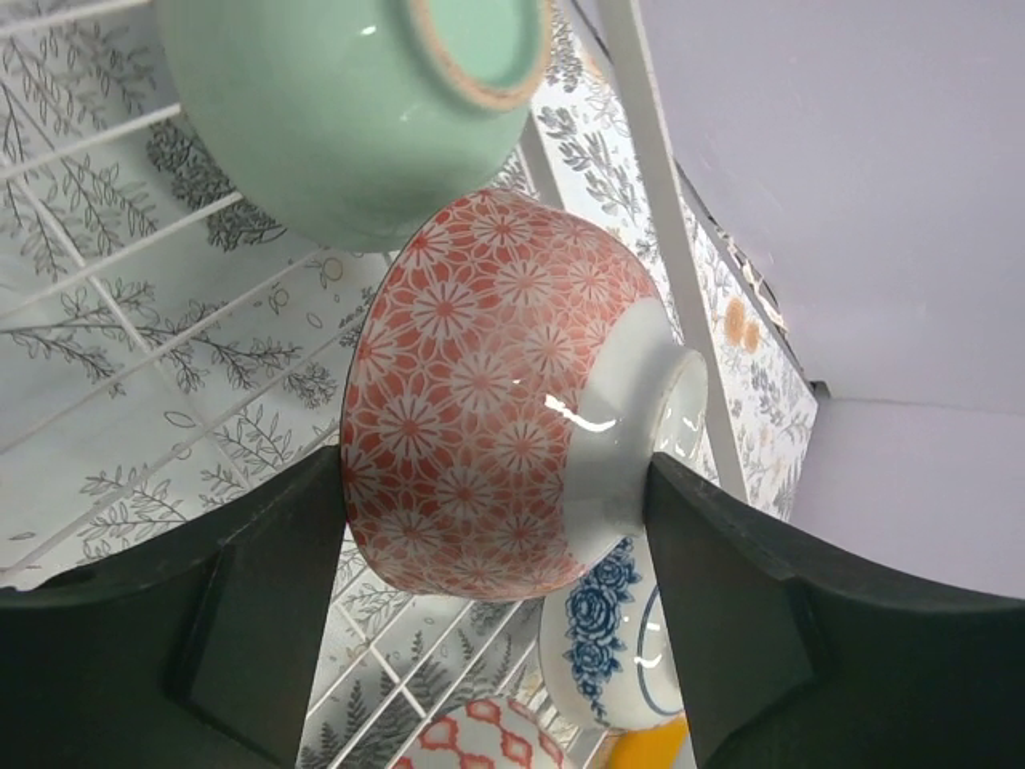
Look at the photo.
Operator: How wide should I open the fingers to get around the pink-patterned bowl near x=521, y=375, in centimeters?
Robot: 6.8
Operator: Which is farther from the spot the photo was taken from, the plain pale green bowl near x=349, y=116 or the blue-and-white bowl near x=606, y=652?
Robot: blue-and-white bowl
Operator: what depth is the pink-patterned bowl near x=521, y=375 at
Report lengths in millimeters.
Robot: 131
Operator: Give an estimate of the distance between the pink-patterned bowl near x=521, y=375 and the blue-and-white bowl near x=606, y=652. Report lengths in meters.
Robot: 0.204
